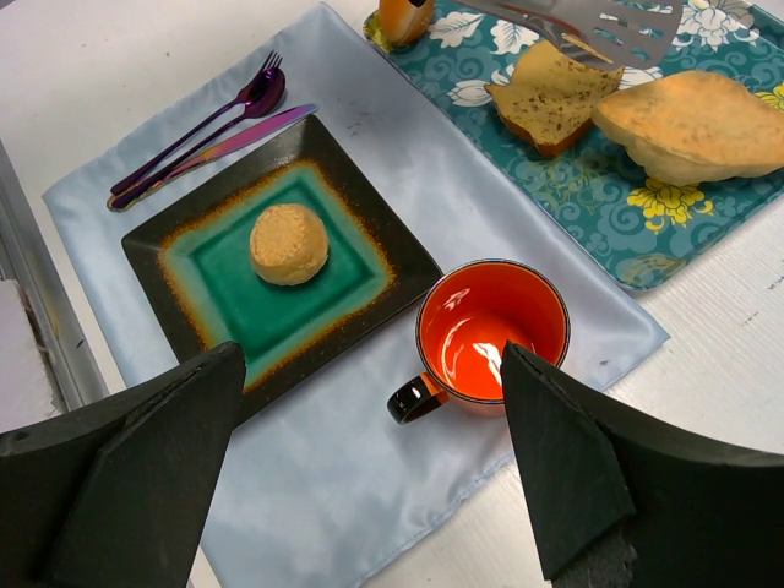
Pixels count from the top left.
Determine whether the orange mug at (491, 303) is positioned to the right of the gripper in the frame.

yes

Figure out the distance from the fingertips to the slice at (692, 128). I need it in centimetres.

32.2 cm

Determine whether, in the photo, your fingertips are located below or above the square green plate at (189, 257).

below

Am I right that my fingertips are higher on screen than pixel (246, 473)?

yes

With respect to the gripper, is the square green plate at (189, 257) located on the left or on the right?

left

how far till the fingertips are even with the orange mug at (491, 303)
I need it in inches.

5.3 in

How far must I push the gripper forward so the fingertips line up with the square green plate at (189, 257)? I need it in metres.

0.212 m

